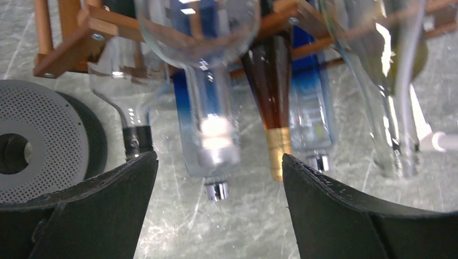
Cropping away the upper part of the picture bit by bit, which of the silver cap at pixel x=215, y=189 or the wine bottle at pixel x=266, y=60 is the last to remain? the silver cap
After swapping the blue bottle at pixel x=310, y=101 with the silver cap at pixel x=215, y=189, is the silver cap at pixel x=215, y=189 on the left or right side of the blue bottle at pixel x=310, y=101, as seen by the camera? right
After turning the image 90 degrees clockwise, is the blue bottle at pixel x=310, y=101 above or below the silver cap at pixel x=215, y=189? below
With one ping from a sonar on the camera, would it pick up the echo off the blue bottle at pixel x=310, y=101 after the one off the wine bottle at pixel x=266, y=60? yes
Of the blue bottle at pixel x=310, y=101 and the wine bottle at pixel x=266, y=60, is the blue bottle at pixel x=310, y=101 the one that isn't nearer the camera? yes
